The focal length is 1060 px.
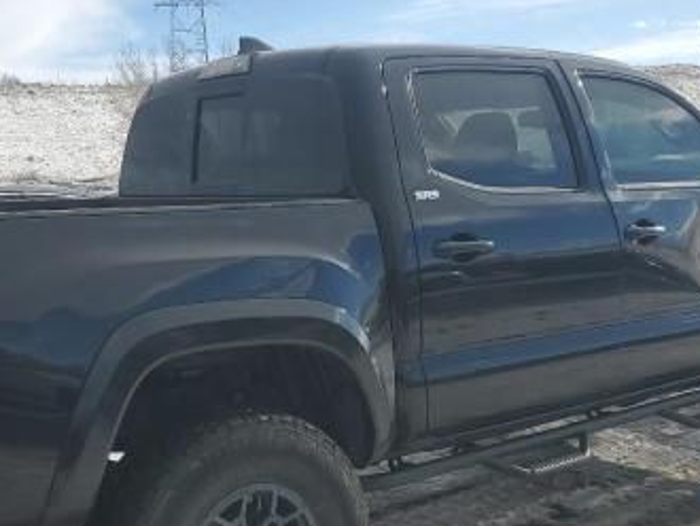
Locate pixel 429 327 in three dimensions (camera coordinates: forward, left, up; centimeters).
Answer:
(340, -25, -21)

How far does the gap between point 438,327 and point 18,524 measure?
4.81 ft

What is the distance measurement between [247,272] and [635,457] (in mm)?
3302

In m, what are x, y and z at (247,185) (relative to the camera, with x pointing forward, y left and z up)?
(3.82, 0.37, 0.28)

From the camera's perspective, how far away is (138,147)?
4.51m

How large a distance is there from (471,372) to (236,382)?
0.81 m

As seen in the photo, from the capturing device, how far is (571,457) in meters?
4.06

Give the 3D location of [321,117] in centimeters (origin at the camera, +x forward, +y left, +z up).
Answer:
(353, 10, 47)

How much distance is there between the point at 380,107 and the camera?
11.3ft

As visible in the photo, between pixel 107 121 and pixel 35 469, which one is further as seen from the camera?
pixel 107 121

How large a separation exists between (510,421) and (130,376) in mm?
1590

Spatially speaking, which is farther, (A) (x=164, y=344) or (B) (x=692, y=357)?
(B) (x=692, y=357)

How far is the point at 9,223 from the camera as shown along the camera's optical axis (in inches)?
100

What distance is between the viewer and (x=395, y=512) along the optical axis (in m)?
4.66

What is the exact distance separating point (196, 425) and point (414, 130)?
4.06ft

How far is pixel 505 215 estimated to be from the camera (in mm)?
3646

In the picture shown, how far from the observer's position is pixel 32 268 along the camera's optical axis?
2550mm

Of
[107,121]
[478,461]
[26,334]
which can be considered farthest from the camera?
[107,121]

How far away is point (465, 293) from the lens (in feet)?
11.4

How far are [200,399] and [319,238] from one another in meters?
0.61

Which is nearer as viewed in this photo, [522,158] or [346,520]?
[346,520]

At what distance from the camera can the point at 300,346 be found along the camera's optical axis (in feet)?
10.1

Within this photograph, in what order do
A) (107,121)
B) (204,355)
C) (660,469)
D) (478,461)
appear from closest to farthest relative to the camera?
1. (204,355)
2. (478,461)
3. (660,469)
4. (107,121)
